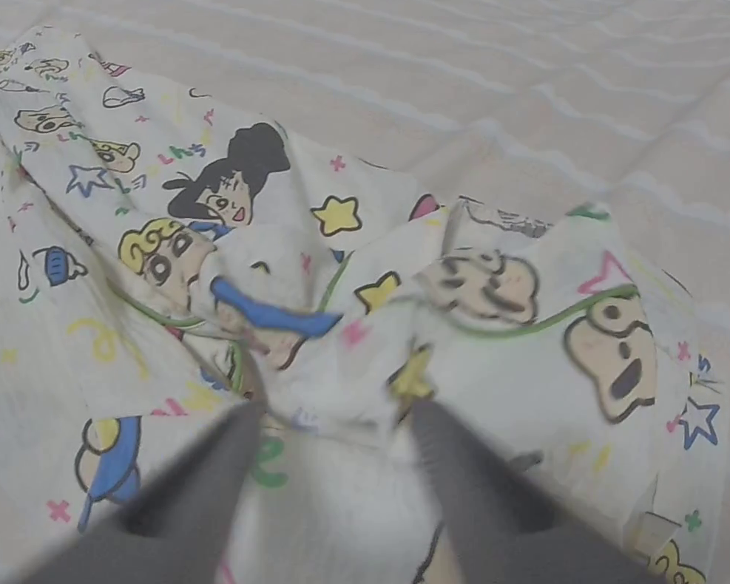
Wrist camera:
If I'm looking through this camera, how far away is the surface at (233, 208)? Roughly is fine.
Close to 17 centimeters.
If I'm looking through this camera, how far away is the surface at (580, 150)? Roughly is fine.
Close to 23 centimeters.
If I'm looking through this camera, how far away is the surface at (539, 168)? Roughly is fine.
Close to 21 centimeters.
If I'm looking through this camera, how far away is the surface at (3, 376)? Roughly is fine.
Close to 10 centimeters.
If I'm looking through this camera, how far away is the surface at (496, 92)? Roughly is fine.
Close to 26 centimeters.
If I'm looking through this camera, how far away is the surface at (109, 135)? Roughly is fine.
Close to 18 centimeters.
